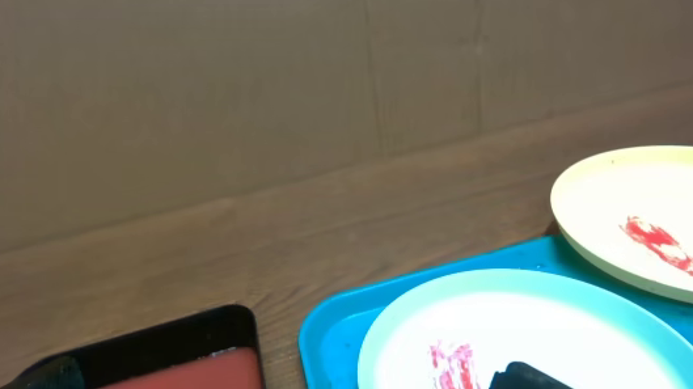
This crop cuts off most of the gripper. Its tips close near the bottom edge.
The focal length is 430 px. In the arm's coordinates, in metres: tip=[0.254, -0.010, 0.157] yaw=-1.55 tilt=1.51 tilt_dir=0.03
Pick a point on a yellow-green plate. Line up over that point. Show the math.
Yellow-green plate: pixel (643, 216)
Going straight down, the gripper lands: below the image
Gap right in the image ≈ 0.270 m
Gap up in the image ≈ 0.243 m
Image right, in the arm's axes = (cos(yaw), sin(yaw)) = (cos(-1.55), sin(-1.55)) = (0.021, -1.000)
Image up, in the arm's axes = (-sin(yaw), cos(yaw)) = (1.000, 0.021)
Move = gap right * image right + gap up * image up = 0.270 * (0.021, -1.000) + 0.243 * (1.000, 0.021) = (0.249, -0.265) m
Target = tip + move = (0.254, -0.010) + (0.249, -0.265) = (0.503, -0.275) m
Length of the move = sqrt(0.249^2 + (-0.265)^2) = 0.364 m
Lined up before the move (within 0.02 m)? 0.364 >= 0.02, so no
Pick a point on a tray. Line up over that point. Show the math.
Tray: pixel (329, 354)
Going straight down, the gripper lands: below the image
Gap right in the image ≈ -0.005 m
Gap up in the image ≈ 0.163 m
Image right, in the arm's axes = (cos(yaw), sin(yaw)) = (cos(-1.55), sin(-1.55)) = (0.021, -1.000)
Image up, in the arm's axes = (-sin(yaw), cos(yaw)) = (1.000, 0.021)
Move = gap right * image right + gap up * image up = -0.005 * (0.021, -1.000) + 0.163 * (1.000, 0.021) = (0.163, 0.008) m
Target = tip + move = (0.254, -0.010) + (0.163, 0.008) = (0.417, -0.002) m
Length of the move = sqrt(0.163^2 + 0.008^2) = 0.163 m
Lined up before the move (within 0.02 m)? 0.163 >= 0.02, so no
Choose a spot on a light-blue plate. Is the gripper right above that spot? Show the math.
Light-blue plate: pixel (525, 347)
Going straight down, the gripper lands: below the image
Gap right in the image ≈ 0.127 m
Gap up in the image ≈ 0.140 m
Image right, in the arm's axes = (cos(yaw), sin(yaw)) = (cos(-1.55), sin(-1.55)) = (0.021, -1.000)
Image up, in the arm's axes = (-sin(yaw), cos(yaw)) = (1.000, 0.021)
Move = gap right * image right + gap up * image up = 0.127 * (0.021, -1.000) + 0.140 * (1.000, 0.021) = (0.143, -0.124) m
Target = tip + move = (0.254, -0.010) + (0.143, -0.124) = (0.397, -0.134) m
Length of the move = sqrt(0.143^2 + (-0.124)^2) = 0.189 m
Lined up (within 0.02 m)? 0.189 >= 0.02, so no
